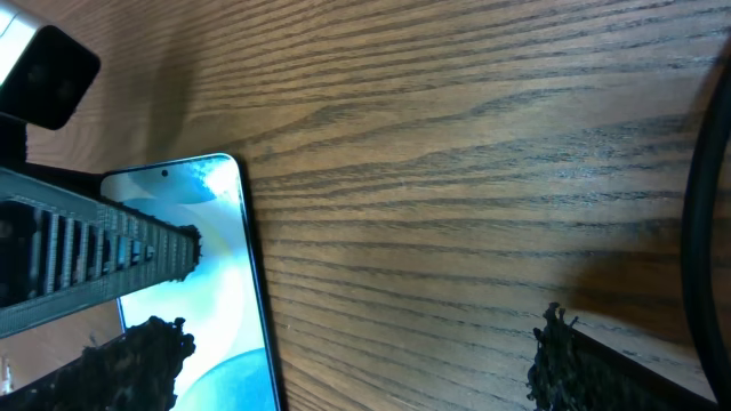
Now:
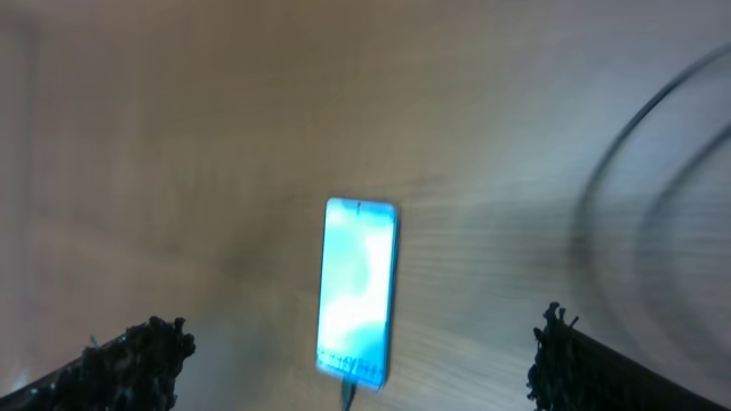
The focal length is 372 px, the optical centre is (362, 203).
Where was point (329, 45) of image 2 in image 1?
out of view
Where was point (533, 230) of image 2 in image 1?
[572, 165]
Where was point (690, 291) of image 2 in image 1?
out of view
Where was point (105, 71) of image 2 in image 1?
out of view
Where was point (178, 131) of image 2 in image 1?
hidden
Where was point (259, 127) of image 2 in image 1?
[107, 29]
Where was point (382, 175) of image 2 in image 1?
[256, 77]
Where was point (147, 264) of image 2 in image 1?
hidden
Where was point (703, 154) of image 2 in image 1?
out of view
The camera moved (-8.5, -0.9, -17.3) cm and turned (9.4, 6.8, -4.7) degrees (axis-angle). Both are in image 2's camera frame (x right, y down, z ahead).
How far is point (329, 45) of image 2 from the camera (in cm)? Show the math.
Match in image 1: out of view, so can't triangulate
Depth by eye ≈ 38.4 cm
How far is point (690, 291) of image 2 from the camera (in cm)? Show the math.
Match in image 1: out of view, so can't triangulate
Depth by eye ≈ 23.5 cm
